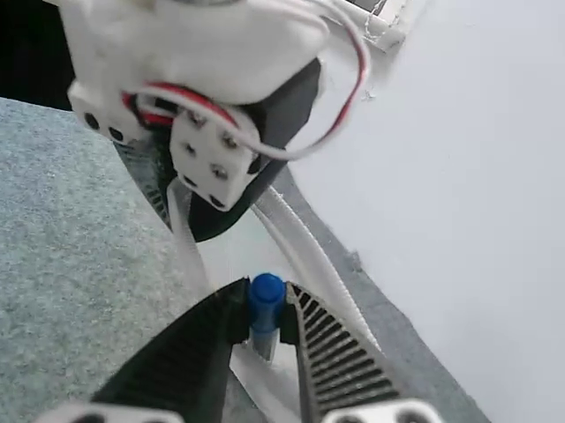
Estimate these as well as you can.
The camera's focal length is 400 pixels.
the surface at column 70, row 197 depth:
35.2 centimetres
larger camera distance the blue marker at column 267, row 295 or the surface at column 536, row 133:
The surface at column 536, row 133
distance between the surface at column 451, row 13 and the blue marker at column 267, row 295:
49.0 centimetres
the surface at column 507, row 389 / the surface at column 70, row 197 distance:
47.8 centimetres
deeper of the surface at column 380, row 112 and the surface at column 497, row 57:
The surface at column 380, row 112
